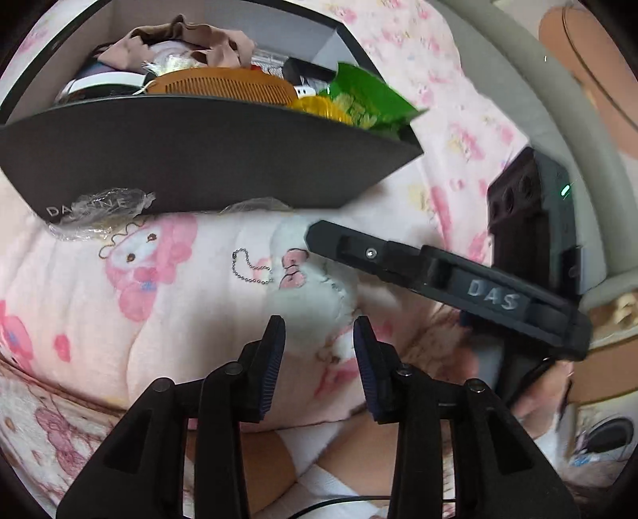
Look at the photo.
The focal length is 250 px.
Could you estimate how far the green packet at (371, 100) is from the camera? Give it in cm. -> 17.7 cm.
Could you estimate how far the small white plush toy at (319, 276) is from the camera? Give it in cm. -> 18.9 cm.
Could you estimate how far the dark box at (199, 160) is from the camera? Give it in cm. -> 12.4 cm.
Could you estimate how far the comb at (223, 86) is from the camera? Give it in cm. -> 14.0 cm.
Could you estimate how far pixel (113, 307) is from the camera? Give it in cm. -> 11.4 cm.
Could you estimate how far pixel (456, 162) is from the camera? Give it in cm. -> 31.3 cm.
